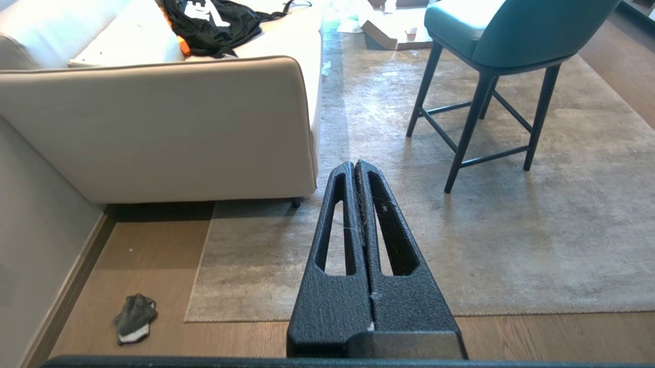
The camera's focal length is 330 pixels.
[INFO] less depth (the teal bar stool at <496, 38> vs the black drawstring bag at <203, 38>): the teal bar stool
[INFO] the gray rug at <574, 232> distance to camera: 120 cm
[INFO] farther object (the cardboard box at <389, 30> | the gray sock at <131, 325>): the cardboard box
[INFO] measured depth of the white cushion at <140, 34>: 107 cm
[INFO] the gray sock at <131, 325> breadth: 11 cm
